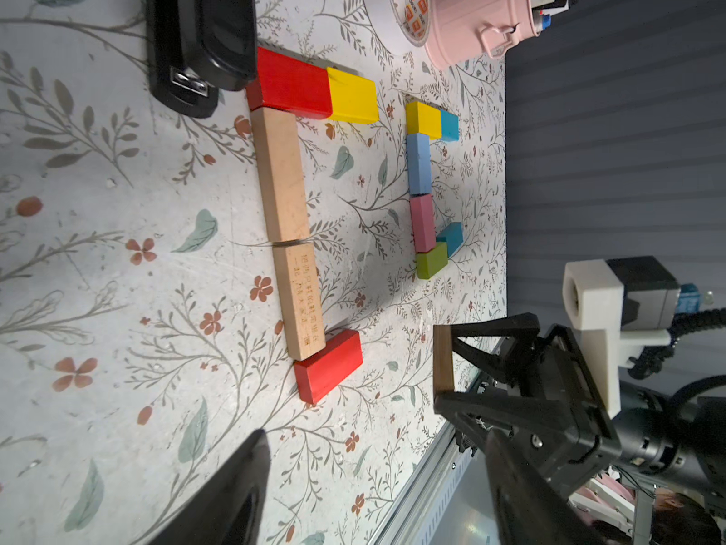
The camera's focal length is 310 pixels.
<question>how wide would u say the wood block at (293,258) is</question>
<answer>about 1.1 inches</answer>
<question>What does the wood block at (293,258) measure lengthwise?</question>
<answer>about 2.9 inches</answer>
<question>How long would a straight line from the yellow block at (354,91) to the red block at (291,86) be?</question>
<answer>about 2.6 inches</answer>
